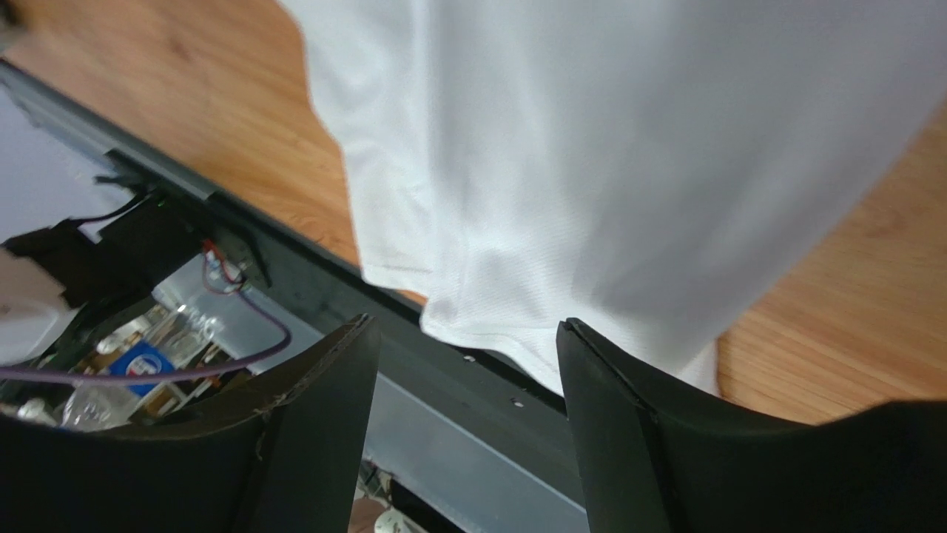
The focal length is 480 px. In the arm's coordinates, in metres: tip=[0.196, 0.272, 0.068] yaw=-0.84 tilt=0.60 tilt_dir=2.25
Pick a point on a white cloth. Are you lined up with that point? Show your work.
White cloth: at (612, 150)
Where the gripper would land if lowered vertically: (531, 240)
Offset right in the picture ≈ 0.019 m
Offset up in the picture ≈ 0.041 m
Picture right, in the arm's axes = (cos(yaw), sin(yaw)) = (cos(-0.84), sin(-0.84)) = (0.667, -0.745)
Picture up, in the arm's axes = (-sin(yaw), cos(yaw)) = (0.745, 0.667)
Move = offset right × picture right + offset up × picture up = 0.019 × (0.667, -0.745) + 0.041 × (0.745, 0.667) = (0.043, 0.013) m
Target = tip + move = (0.196, 0.272) + (0.043, 0.013) = (0.239, 0.285) m
Length of the move = √(0.043² + 0.013²) = 0.045 m
Lined up (within 0.02 m)? 0.045 ≥ 0.02, so no
